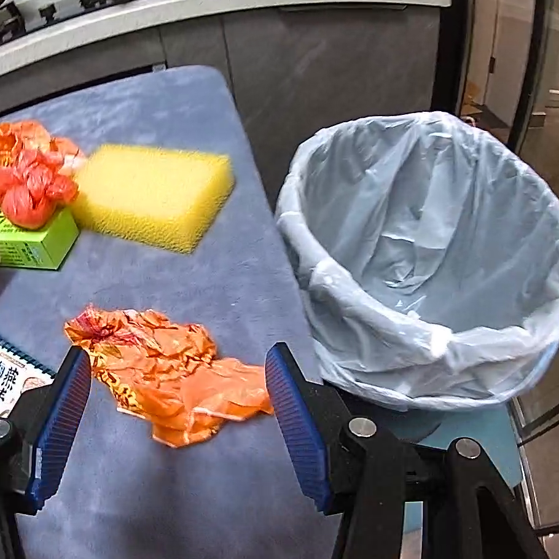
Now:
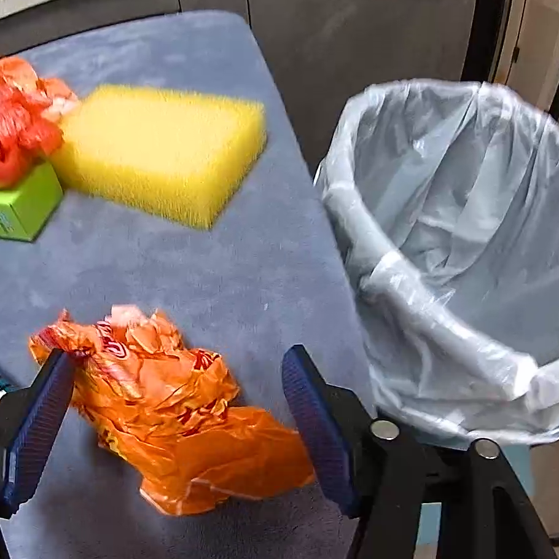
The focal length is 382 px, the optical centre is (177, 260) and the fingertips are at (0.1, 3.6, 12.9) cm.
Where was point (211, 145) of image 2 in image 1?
[190, 190]
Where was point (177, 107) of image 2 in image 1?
[164, 161]
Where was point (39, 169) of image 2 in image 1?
[61, 214]
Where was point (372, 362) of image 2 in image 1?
[323, 344]
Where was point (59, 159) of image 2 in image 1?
[75, 206]
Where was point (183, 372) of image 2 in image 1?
[180, 335]
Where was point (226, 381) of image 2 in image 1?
[208, 341]
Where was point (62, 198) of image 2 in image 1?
[79, 236]
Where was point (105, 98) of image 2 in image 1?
[107, 156]
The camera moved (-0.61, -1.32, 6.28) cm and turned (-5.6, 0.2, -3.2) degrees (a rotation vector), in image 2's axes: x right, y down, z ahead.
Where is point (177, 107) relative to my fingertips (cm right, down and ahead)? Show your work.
Same point in image 1: (164, 161)
Lens distortion: too large to triangulate
Depth: about 20.1 cm
Right of the camera: about 0.0 cm
Down from the camera: about -8.5 cm
Offset = (right, down, depth) - fingertips = (0.0, -8.5, 20.1) - (0.1, 3.6, 12.9) = (-0.1, -12.1, 7.2) cm
Between the fingers? no
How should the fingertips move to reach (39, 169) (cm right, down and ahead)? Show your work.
Same point in image 1: (61, 214)
Lens distortion: too large to triangulate
Depth: about 19.1 cm
Right of the camera: about -7.4 cm
Down from the camera: about -4.9 cm
Offset = (right, down, depth) - fingertips = (-7.4, -4.9, 19.1) - (0.1, 3.6, 12.9) = (-7.5, -8.5, 6.2) cm
Between the fingers? no
